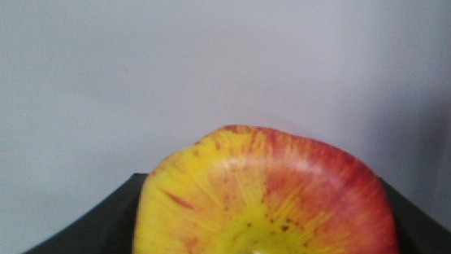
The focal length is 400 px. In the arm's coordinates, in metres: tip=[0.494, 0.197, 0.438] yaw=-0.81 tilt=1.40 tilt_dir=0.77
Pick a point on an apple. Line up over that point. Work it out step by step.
Apple: pixel (268, 225)
Spot straight below the gripper: (259, 201)
Gap right in the image ≈ 0.003 m
Gap up in the image ≈ -0.023 m
Image right, in the arm's axes = (cos(yaw), sin(yaw)) = (cos(-0.81), sin(-0.81)) = (0.689, -0.724)
Image up, in the arm's axes = (-sin(yaw), cos(yaw)) = (0.724, 0.689)
Move = gap right * image right + gap up * image up = 0.003 * (0.689, -0.724) + (-0.023) * (0.724, 0.689) = (-0.015, -0.018) m
New position = tip + move = (0.494, 0.197) + (-0.015, -0.018) = (0.479, 0.179) m
Distance to move = sqrt((-0.015)^2 + (-0.018)^2) = 0.023 m
Already lined up (within 0.02 m)? 0.023 >= 0.02, so no
